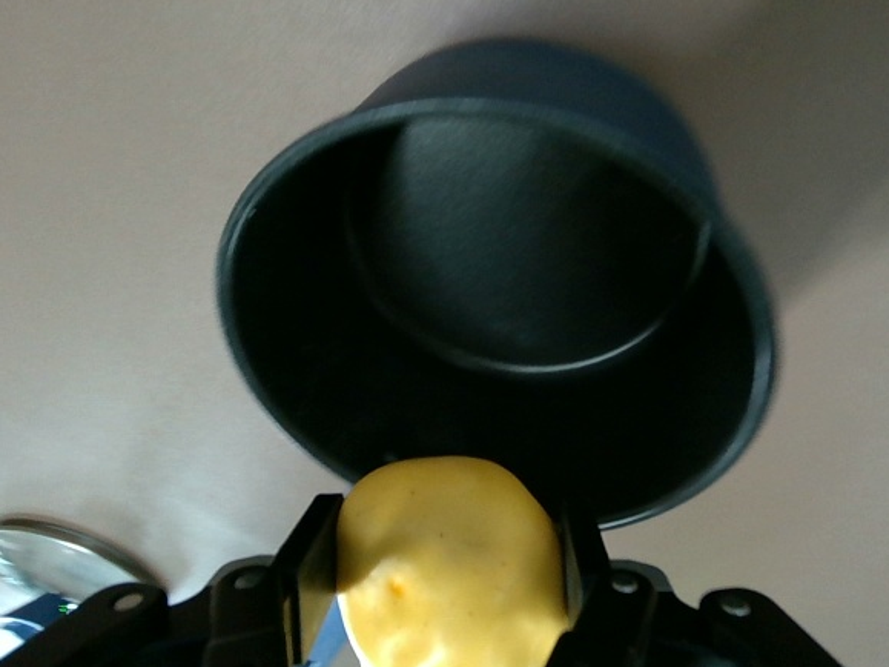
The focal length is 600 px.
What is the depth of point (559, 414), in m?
0.24
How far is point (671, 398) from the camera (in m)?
0.20
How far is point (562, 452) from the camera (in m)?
0.22
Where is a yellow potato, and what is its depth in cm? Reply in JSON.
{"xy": [449, 552], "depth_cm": 13.1}
